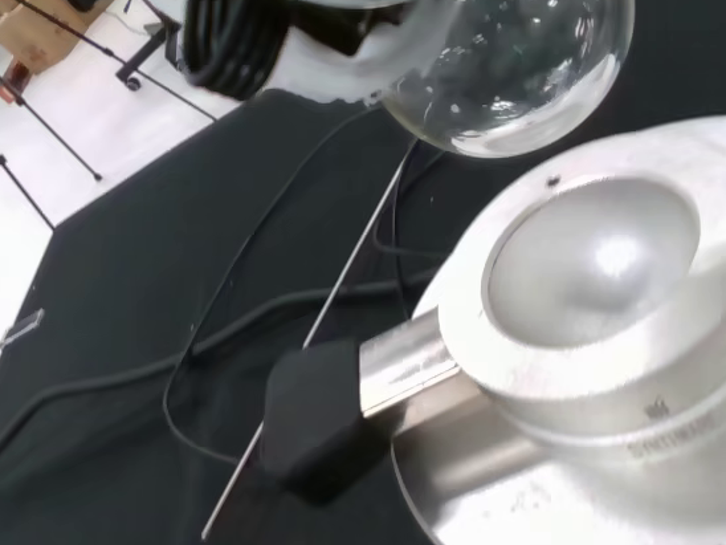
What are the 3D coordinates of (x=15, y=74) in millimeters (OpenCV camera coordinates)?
(-1842, -1051, 4368)

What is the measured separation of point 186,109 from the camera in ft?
9.740

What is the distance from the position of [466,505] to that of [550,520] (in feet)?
0.073

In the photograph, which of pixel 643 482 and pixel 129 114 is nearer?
pixel 643 482

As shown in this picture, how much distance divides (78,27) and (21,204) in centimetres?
128.7

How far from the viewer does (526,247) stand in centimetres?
20.5

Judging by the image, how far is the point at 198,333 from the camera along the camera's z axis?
50.6 centimetres

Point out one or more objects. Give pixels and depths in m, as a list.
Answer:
- black knob (318,419): 0.209 m

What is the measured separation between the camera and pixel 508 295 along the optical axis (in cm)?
19.9

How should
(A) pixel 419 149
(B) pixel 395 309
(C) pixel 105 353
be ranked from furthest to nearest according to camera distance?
1. (C) pixel 105 353
2. (A) pixel 419 149
3. (B) pixel 395 309

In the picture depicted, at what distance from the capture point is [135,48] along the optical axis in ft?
12.022

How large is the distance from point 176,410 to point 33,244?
9.039 ft

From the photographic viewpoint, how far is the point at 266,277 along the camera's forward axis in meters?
0.504

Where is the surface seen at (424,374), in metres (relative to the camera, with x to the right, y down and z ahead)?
(0.015, 0.025, 0.199)

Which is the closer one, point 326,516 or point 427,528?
point 427,528

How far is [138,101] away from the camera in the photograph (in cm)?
332.9

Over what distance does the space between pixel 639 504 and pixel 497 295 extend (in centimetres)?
5.7

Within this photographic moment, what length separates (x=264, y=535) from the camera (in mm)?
362
